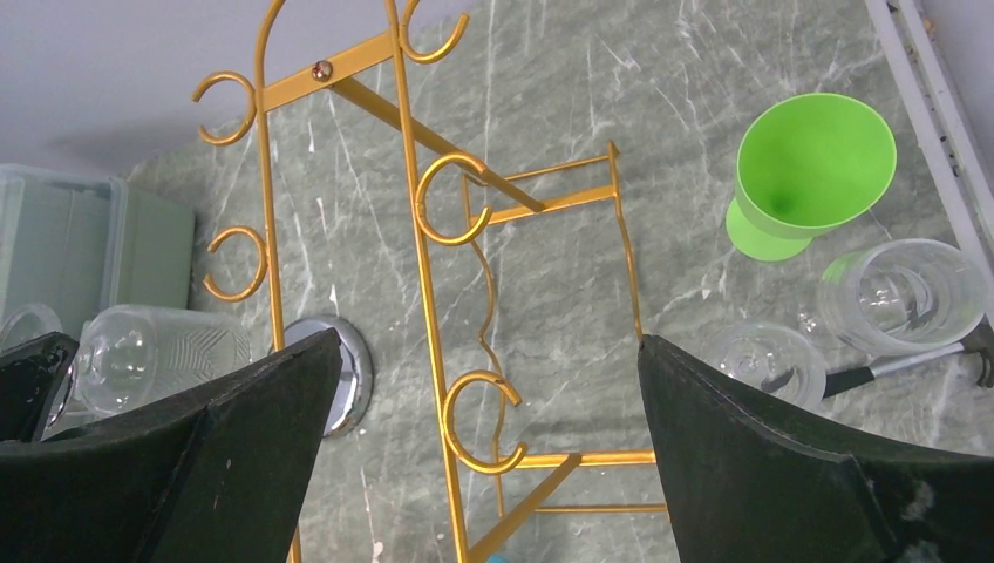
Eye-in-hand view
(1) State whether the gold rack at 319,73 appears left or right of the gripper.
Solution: left
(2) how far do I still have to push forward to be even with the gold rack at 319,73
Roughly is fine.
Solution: 0.13 m
